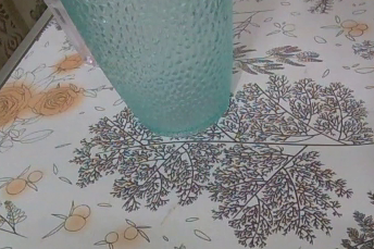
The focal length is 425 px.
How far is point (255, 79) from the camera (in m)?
0.25
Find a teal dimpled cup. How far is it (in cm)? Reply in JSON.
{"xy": [146, 3], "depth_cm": 15.7}
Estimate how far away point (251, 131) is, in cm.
22.0
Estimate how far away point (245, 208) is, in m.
0.19
